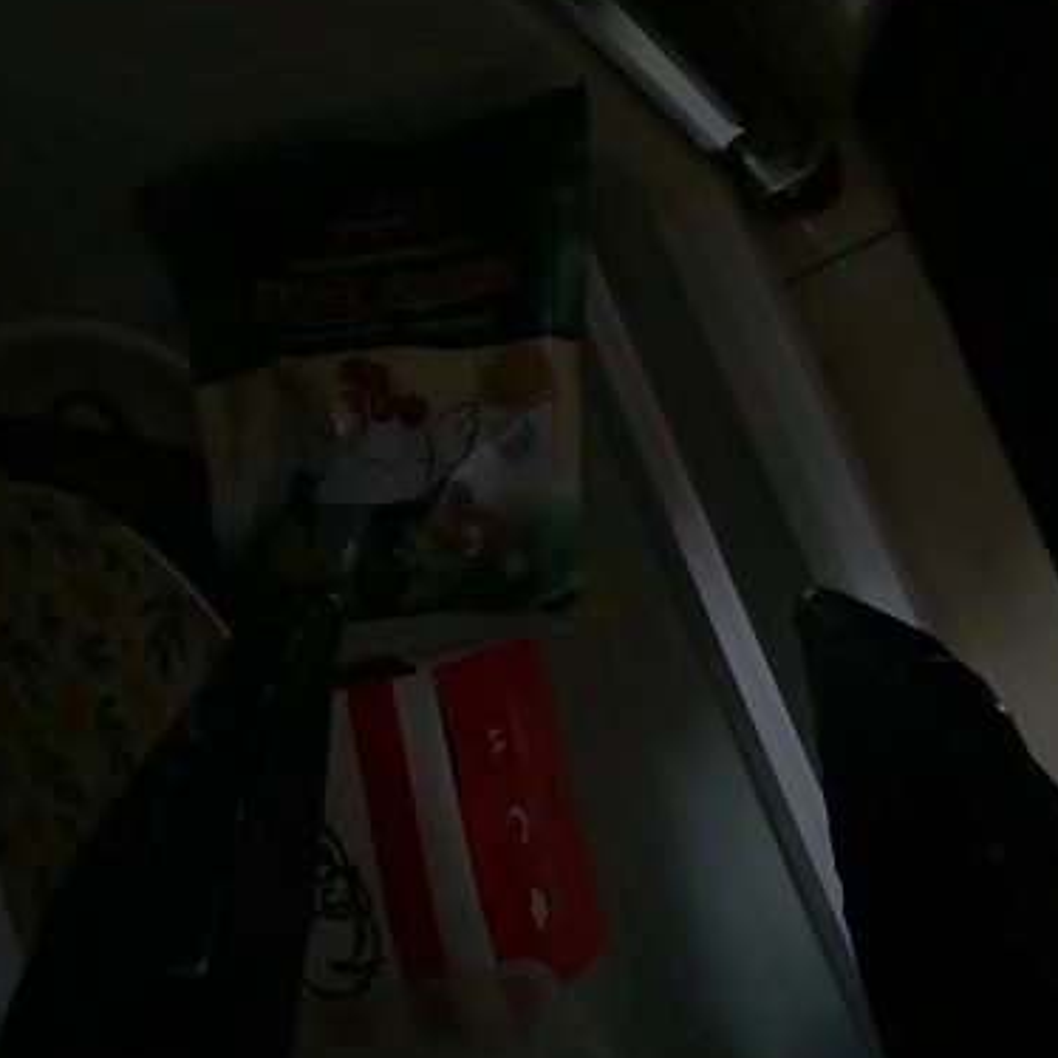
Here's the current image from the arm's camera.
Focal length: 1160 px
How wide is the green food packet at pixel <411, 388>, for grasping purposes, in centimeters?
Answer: It measures about 11.4 centimeters.
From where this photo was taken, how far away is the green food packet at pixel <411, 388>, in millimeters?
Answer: Roughly 331 millimeters from the viewpoint.
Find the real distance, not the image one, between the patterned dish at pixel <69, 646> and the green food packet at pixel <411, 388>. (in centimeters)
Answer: approx 11.8 centimeters
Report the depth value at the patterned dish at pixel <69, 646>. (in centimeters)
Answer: 31.6 centimeters from the camera.
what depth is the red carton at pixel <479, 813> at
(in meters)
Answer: Around 0.321 meters.
